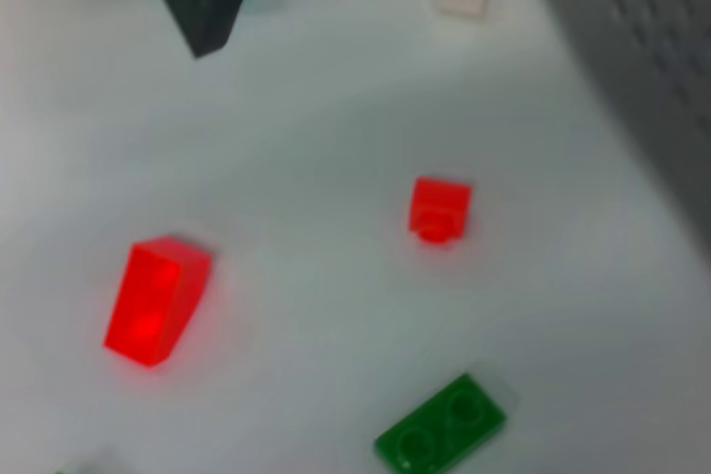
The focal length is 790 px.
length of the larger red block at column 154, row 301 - 3.7cm
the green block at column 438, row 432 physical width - 1.7cm
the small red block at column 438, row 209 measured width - 1.6cm
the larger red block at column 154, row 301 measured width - 2.3cm
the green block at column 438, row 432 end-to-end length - 3.2cm
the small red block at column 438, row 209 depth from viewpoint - 21.9cm
